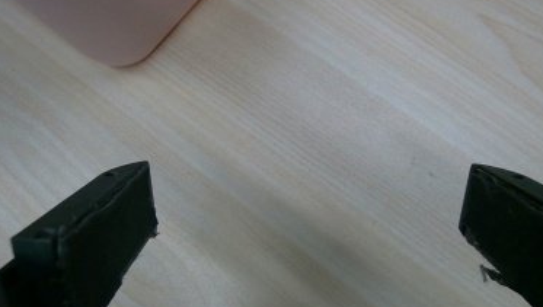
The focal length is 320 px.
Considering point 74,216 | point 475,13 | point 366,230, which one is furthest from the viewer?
point 475,13

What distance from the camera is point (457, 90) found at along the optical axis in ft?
0.491

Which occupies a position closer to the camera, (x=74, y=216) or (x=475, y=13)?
(x=74, y=216)

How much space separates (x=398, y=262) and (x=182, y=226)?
9.5 centimetres

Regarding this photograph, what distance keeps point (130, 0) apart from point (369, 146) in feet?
0.480

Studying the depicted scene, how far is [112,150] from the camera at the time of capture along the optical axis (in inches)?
5.99

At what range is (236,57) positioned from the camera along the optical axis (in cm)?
16.0

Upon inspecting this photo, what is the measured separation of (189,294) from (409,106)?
0.131 meters

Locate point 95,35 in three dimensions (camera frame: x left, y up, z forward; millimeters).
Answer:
(92, 62, 167)

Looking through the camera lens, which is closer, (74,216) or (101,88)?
(74,216)

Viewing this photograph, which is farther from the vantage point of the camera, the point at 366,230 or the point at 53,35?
the point at 53,35

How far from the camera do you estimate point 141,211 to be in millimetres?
84

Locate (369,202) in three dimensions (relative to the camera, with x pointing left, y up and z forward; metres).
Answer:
(-0.044, -0.022, 0.140)

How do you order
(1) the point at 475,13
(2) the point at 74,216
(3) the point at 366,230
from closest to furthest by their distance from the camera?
(2) the point at 74,216, (3) the point at 366,230, (1) the point at 475,13

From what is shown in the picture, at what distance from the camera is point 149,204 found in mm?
88

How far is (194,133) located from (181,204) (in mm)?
34

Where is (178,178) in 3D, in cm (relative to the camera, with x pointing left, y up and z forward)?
(4.3, -1.1, 14.7)

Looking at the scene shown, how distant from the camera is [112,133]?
0.154 m

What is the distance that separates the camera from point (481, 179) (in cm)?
8.0

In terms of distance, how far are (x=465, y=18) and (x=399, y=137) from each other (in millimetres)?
75

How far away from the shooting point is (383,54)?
0.156 m

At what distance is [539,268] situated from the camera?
0.065 m
